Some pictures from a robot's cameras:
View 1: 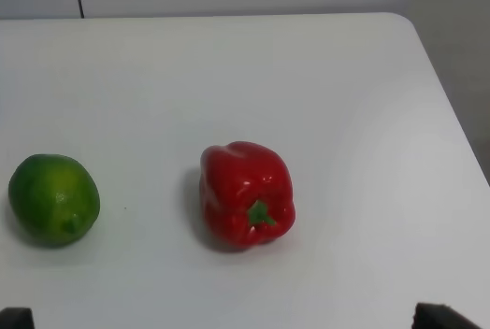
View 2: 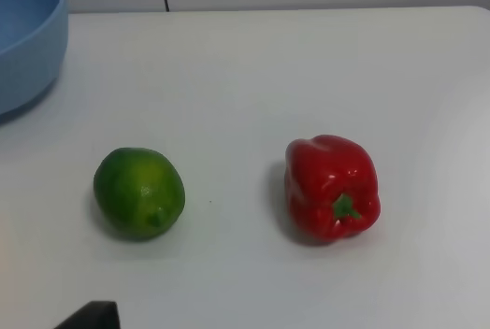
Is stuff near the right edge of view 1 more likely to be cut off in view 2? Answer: Yes.
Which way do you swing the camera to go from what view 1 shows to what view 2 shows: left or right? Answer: Left.
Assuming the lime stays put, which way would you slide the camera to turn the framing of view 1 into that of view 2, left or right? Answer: Left.
